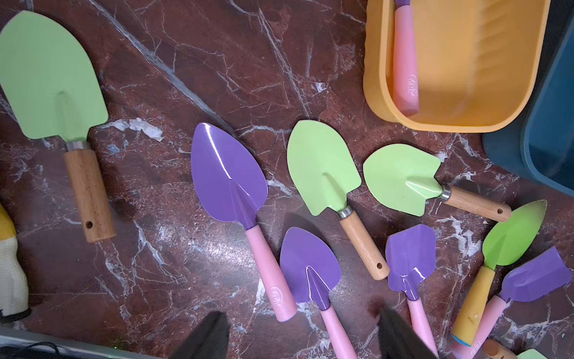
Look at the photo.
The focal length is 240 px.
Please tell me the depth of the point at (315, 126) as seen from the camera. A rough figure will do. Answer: 26 cm
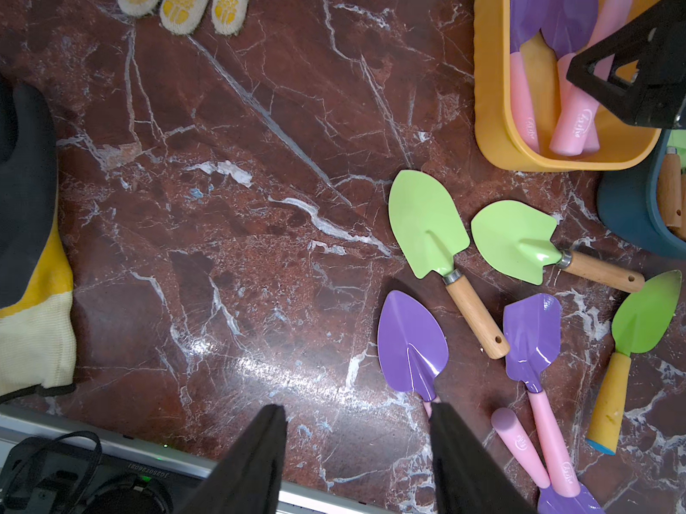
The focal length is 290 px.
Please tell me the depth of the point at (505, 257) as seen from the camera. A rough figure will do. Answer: 30 cm
